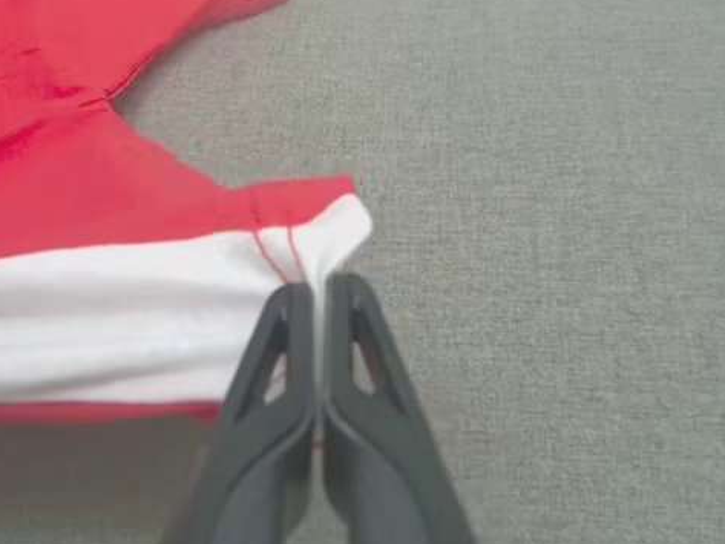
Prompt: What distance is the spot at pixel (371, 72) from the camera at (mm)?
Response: 271 mm

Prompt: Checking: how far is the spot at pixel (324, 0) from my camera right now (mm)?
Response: 295 mm

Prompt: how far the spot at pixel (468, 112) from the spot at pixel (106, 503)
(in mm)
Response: 167 mm

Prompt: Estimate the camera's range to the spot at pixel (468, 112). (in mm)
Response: 259 mm

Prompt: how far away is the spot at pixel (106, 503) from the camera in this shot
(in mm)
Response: 201 mm

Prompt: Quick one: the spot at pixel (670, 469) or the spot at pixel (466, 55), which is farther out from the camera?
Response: The spot at pixel (466, 55)

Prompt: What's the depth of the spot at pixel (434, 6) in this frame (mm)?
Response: 289 mm

